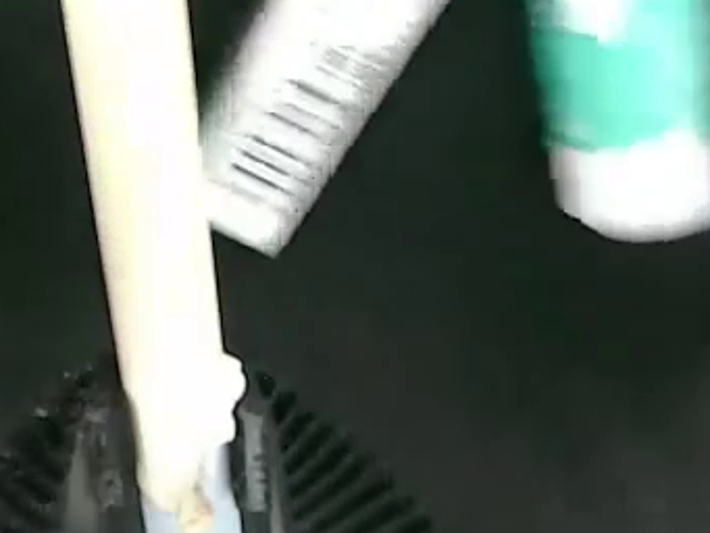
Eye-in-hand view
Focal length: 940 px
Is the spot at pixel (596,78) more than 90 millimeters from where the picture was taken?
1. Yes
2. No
1. Yes

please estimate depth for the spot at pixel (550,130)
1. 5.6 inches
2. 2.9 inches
1. 5.6 inches

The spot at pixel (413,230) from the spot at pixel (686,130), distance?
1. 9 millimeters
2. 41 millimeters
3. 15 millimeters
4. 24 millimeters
2. 41 millimeters

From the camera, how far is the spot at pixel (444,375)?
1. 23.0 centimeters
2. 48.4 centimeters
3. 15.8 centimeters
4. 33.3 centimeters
3. 15.8 centimeters

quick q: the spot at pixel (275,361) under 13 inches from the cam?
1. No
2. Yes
2. Yes

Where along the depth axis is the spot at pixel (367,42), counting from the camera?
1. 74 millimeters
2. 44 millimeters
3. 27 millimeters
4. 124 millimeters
4. 124 millimeters

